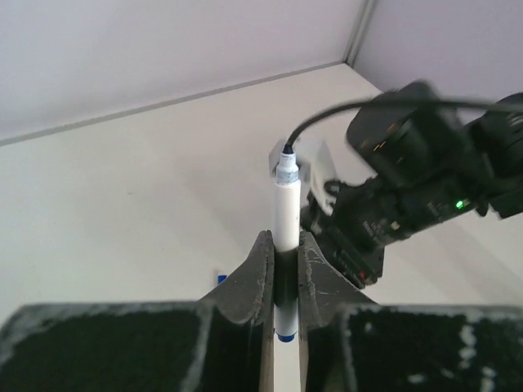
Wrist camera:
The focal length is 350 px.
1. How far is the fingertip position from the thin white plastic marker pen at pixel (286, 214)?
0.035 meters
